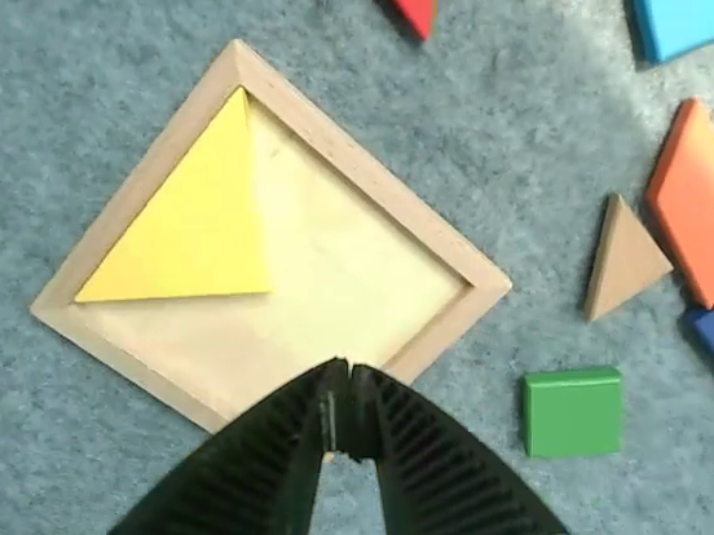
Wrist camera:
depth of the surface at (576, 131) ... 190 millimeters.
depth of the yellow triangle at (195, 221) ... 198 millimeters.
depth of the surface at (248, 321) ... 218 millimeters.
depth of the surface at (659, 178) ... 188 millimeters.
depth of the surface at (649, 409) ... 227 millimeters.
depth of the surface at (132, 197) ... 196 millimeters.
